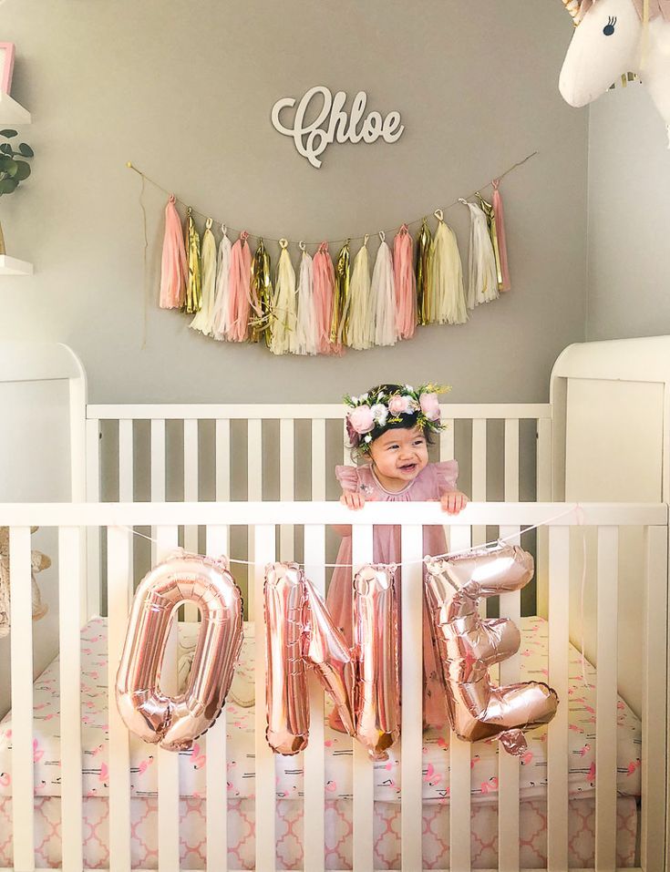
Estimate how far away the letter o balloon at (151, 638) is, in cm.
135.9
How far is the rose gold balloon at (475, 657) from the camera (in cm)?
138.5
